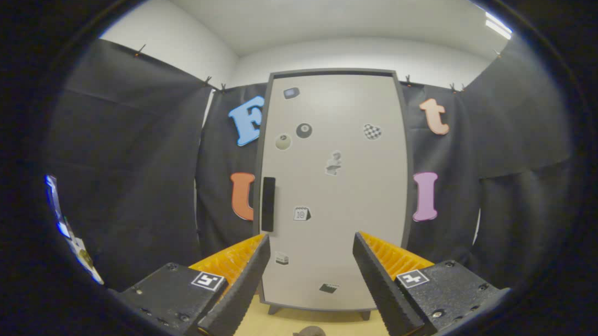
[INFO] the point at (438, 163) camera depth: 84.3 cm
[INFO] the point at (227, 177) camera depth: 111.6 cm
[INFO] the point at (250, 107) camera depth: 119.6 cm
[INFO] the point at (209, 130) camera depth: 120.1 cm
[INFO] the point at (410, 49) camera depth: 116.3 cm
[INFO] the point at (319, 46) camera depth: 153.3 cm
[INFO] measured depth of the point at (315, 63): 148.8 cm
